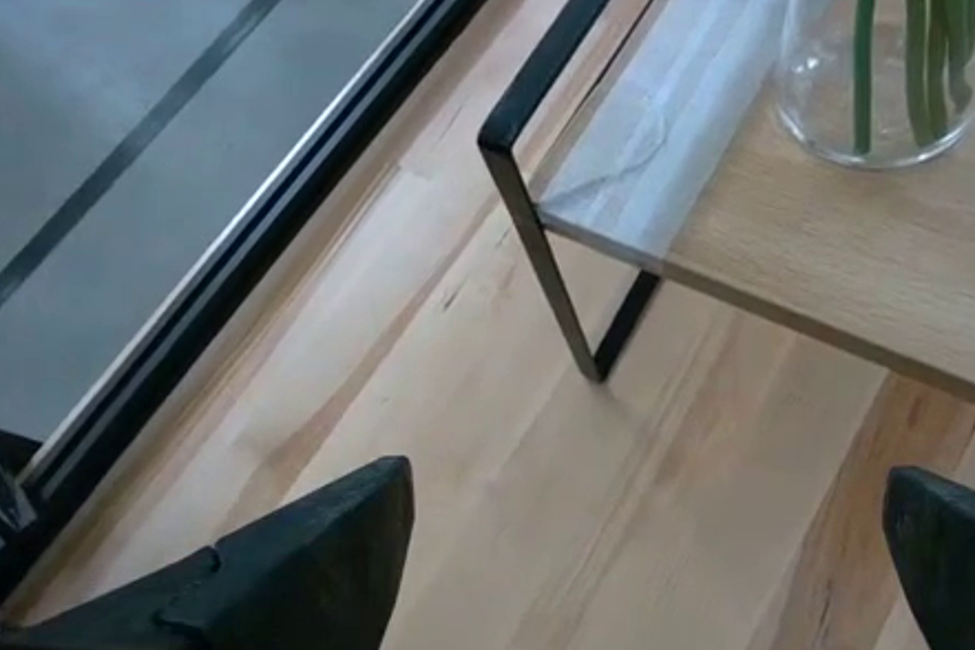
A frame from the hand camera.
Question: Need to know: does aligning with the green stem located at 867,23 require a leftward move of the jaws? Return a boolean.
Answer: False

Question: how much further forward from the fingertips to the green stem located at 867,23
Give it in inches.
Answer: 4.2

